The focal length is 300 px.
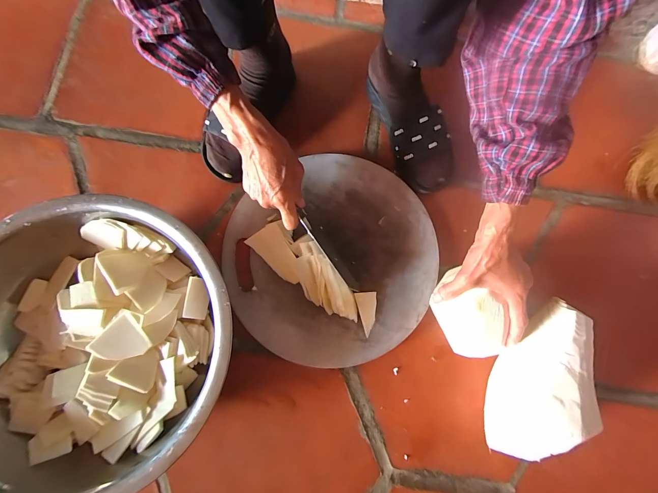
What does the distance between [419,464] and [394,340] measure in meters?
0.160

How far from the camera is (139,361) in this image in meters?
0.359

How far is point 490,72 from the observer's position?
31.1cm

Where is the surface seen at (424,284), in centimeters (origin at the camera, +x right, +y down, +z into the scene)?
(13.8, 5.5, 43.2)

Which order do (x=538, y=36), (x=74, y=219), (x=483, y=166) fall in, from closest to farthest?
(x=538, y=36), (x=483, y=166), (x=74, y=219)

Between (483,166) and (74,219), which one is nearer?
(483,166)

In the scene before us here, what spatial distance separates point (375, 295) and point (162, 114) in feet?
1.505

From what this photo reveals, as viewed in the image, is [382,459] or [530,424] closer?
[530,424]

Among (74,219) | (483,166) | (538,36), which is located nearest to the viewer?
(538,36)

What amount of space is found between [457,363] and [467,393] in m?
0.038

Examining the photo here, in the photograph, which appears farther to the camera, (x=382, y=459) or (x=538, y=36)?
(x=382, y=459)

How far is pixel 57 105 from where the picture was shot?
1.559 ft

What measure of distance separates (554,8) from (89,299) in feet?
1.770

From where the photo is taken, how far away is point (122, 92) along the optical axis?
0.491 meters

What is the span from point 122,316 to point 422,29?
0.420 m

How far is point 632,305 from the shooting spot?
1.437ft

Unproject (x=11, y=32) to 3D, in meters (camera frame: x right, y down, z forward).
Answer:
(-0.592, -0.399, 0.556)

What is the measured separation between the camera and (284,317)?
42.1 centimetres

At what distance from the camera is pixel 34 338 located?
0.382 metres

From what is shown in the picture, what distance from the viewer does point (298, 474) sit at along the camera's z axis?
1.234 feet

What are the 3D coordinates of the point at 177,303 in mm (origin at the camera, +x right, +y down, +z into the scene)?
(-195, 74, 384)

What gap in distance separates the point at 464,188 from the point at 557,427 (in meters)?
0.324

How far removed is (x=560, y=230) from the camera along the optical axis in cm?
49.7
